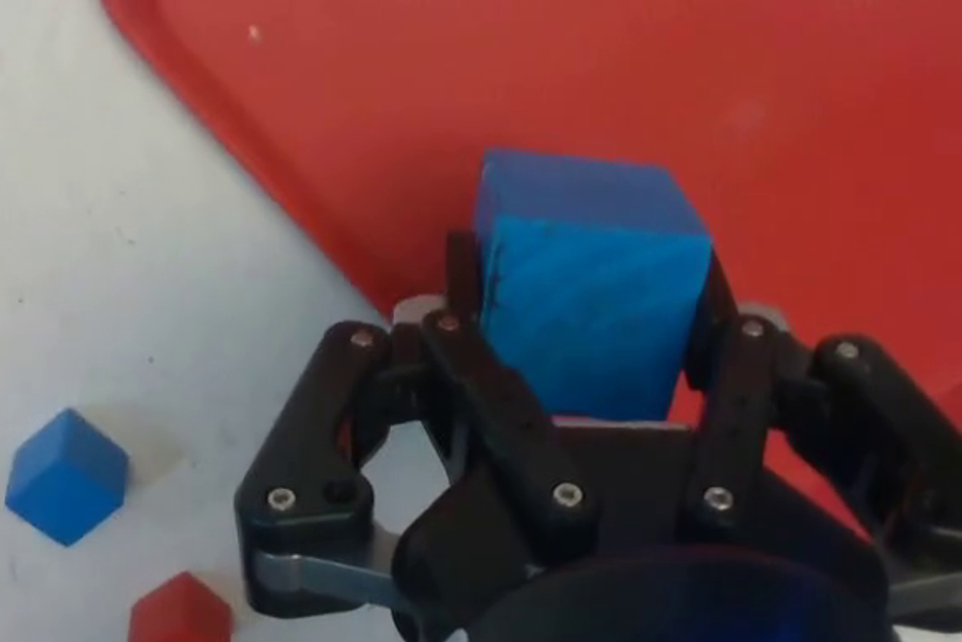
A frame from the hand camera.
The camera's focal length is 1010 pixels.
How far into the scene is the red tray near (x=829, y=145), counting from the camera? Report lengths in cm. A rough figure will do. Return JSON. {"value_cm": 34}
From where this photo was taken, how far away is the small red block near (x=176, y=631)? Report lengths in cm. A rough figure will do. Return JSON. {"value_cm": 37}
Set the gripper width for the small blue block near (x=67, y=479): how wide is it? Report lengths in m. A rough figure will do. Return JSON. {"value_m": 0.04}
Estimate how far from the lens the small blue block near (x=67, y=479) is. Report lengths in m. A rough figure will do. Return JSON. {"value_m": 0.33}
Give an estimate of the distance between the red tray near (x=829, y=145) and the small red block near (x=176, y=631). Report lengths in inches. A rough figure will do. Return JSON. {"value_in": 11}
